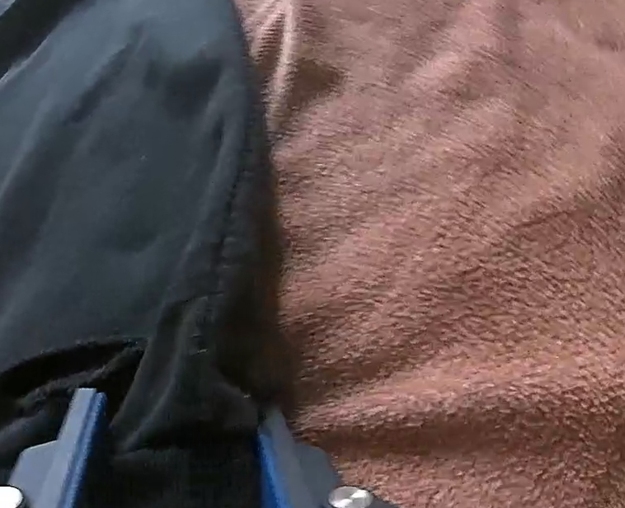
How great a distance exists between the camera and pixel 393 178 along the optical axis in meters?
0.129

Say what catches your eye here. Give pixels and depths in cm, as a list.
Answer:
- black garment (57,173): 16.8 cm

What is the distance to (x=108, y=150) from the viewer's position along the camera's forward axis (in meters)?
0.165

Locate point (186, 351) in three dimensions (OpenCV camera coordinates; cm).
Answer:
(-2.8, 2.2, 11.4)

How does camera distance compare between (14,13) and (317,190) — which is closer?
(317,190)

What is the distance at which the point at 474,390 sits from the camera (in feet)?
0.330

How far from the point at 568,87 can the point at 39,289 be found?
0.163 meters

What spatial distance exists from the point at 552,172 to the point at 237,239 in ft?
0.257

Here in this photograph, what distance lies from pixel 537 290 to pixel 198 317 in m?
0.076

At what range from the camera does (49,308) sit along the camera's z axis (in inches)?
5.41

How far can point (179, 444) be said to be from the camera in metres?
0.108

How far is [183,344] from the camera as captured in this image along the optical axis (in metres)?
0.116

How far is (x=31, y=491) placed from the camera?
71 millimetres

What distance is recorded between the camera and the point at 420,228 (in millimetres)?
118

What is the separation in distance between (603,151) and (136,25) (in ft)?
0.584

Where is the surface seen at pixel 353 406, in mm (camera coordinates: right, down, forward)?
(9, 31, 108)

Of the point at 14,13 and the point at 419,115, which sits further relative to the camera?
the point at 14,13
